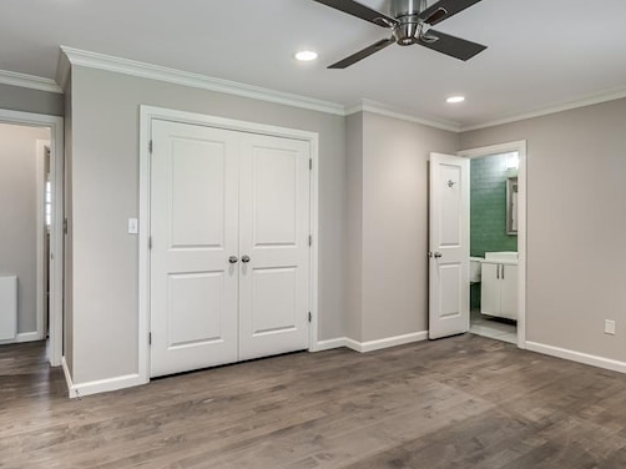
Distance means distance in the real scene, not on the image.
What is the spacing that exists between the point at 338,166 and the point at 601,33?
225 centimetres

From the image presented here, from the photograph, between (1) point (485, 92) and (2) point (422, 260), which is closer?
(1) point (485, 92)

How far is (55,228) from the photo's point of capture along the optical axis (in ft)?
11.3

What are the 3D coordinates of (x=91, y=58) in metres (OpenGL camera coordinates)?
(-1.55, 1.23, -2.81)

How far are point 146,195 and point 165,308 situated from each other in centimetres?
90

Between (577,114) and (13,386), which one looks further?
(577,114)

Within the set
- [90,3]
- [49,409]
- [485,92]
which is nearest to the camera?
[90,3]

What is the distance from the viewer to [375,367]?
369cm

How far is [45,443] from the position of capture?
87.5 inches

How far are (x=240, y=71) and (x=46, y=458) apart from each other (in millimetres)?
2793

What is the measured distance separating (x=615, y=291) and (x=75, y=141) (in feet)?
14.9

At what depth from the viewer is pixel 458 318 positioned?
4.91m

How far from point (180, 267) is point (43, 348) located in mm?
1946

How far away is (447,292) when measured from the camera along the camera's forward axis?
15.7ft

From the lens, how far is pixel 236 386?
315 cm

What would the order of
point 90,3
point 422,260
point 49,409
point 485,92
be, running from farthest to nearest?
point 422,260
point 485,92
point 49,409
point 90,3

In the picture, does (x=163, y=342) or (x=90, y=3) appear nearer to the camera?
(x=90, y=3)

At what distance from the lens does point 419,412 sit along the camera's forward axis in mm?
2804

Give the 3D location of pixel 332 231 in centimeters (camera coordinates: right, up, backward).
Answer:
(18, 3, -423)

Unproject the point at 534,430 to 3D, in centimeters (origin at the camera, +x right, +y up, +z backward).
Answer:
(131, -117, -261)

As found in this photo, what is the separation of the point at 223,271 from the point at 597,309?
3.34 m

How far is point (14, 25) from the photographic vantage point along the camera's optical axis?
7.75ft

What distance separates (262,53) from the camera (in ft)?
9.39
